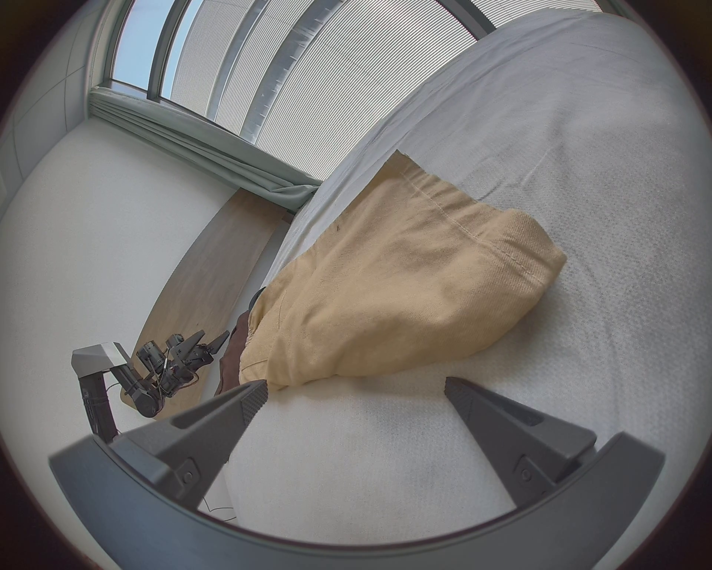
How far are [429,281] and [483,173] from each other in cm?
10.3

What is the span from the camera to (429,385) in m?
0.09

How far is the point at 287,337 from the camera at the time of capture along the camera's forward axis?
0.562ft

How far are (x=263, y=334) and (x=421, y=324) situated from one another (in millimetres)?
269

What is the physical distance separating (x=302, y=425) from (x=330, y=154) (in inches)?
51.27

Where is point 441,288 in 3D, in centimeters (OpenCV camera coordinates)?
(3.8, 0.1, 8.0)

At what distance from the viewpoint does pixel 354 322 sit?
0.357 feet

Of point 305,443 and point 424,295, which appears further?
point 305,443

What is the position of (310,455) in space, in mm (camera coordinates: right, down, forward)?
(-39, 144, 129)

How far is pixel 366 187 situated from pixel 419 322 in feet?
0.71

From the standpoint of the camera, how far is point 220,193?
3.511 feet

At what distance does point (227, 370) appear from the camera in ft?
1.43

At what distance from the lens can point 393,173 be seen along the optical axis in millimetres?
196

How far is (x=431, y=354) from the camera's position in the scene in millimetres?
82

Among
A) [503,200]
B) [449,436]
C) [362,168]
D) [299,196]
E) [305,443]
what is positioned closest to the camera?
[449,436]

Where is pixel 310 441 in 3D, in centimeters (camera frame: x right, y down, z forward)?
(-3.9, 13.5, 13.8)

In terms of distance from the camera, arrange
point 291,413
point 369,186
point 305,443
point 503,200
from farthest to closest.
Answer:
point 369,186 > point 291,413 > point 305,443 > point 503,200

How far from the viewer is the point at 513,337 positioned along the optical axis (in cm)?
6.7

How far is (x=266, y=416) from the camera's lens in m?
0.23

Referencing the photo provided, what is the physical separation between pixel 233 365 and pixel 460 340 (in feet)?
1.80

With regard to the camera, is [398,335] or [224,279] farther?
[224,279]

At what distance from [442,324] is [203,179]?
1619mm

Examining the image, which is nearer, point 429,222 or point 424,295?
point 424,295
